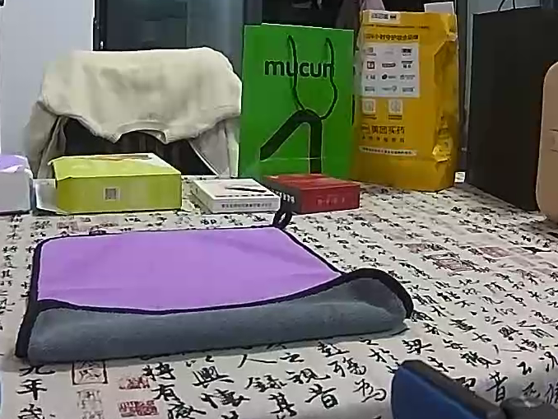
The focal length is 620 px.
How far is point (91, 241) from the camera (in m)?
0.671
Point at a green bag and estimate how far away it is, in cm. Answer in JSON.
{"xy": [294, 68], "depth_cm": 96.9}
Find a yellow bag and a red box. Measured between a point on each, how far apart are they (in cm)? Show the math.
Yellow bag: at (404, 50), depth ≈ 97.8 cm
Red box: at (308, 191), depth ≈ 84.1 cm
Offset in the image plane ≈ 31.6 cm
Depth offset = 97.8 − 84.1 = 13.7 cm
Total distance = √(offset in the image plane² + depth offset²) = √(31.6² + 13.7²) = 34.4 cm
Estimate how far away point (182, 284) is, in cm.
55.1
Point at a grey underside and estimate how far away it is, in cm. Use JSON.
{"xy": [363, 306], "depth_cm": 46.1}
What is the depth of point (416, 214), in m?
0.852
